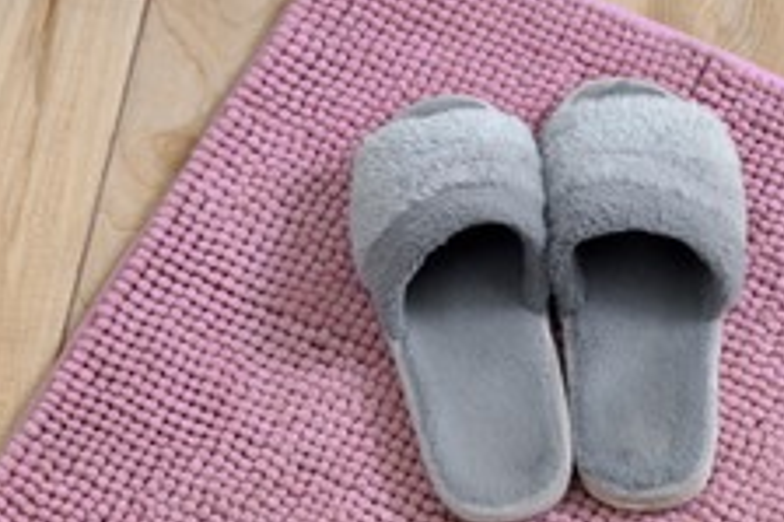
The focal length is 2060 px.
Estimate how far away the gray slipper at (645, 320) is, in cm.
118.9
